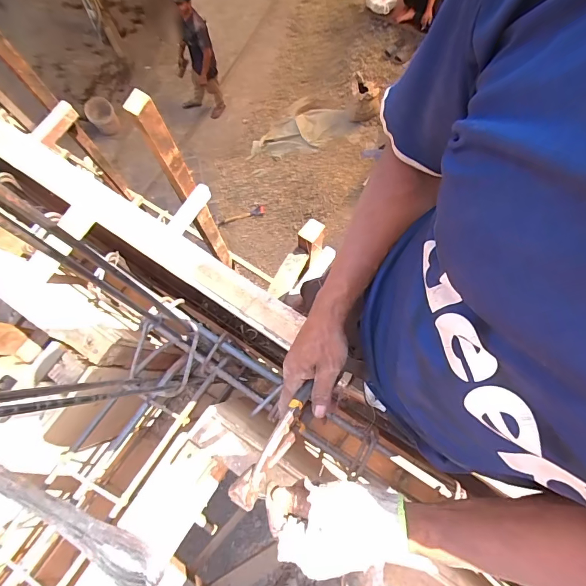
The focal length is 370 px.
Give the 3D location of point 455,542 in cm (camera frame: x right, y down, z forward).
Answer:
(14.0, 21.4, 32.0)

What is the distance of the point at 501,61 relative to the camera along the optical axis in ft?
0.624

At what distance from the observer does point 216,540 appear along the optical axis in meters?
1.934

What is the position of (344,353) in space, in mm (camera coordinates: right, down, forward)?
(59, 68, 421)

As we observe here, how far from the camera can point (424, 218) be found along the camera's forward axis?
0.393 m

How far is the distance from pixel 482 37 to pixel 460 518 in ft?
1.217

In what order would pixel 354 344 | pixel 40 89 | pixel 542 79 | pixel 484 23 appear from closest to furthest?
pixel 542 79
pixel 484 23
pixel 354 344
pixel 40 89

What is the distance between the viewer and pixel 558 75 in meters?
0.159

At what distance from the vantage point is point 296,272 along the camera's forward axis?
3.937 feet

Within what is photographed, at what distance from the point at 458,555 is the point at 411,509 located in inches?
1.88

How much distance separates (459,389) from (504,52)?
0.710ft

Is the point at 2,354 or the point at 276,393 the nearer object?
the point at 276,393

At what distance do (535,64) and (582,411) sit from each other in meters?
0.172

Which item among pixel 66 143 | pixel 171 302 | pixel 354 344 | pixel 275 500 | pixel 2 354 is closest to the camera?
pixel 275 500

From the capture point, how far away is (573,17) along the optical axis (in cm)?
15.6

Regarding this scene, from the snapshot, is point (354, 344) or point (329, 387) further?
point (354, 344)

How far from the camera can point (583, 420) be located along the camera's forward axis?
0.190 metres

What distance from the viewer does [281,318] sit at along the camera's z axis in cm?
63.6

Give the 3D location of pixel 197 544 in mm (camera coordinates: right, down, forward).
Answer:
(-468, 1237, 1834)

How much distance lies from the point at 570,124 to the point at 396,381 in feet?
0.946

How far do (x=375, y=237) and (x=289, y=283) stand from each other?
2.614 feet

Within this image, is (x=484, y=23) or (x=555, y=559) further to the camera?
(x=555, y=559)

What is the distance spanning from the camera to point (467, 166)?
0.199 m
